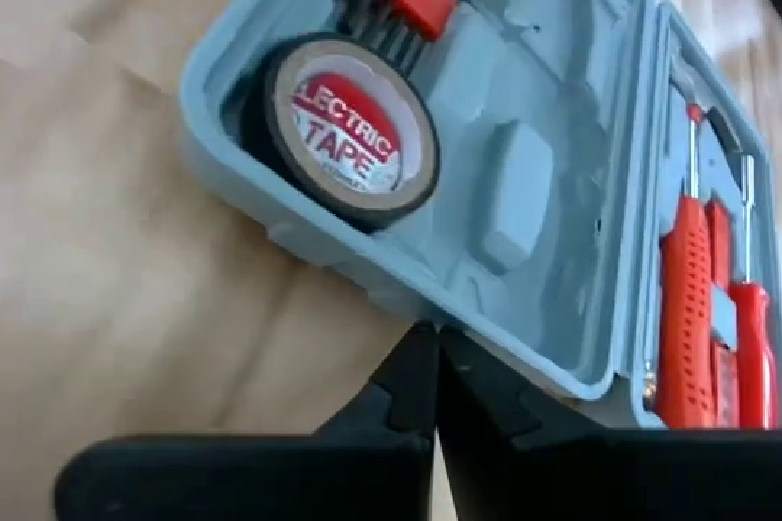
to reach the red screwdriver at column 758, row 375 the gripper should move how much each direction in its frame 4.9 inches to the right, 1.7 inches down, 2.1 inches forward.
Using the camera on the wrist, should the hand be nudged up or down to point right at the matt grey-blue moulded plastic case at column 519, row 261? Up.
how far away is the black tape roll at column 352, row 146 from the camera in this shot Approx. 3.9 inches.
